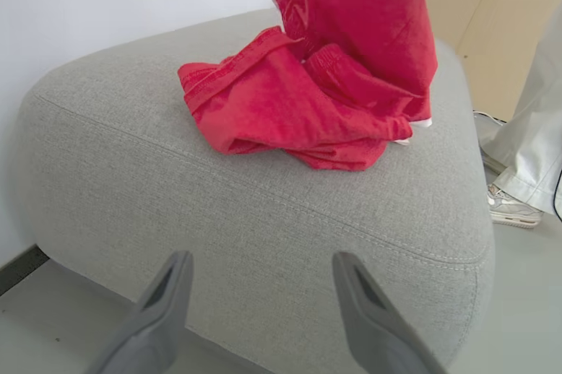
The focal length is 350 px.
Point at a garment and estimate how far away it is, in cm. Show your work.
Position in the image: (319, 93)
Edge pixels: (181, 66), (435, 66)
Size in pixels = 435 − 181 = 254 px
Actual size ≈ 21.6 cm
Distance = focal length × actual size ÷ size in pixels = 350 × 21.6 ÷ 254 = 29.8 cm
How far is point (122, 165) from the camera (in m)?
0.33
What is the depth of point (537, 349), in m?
0.65
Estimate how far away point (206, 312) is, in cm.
38.3
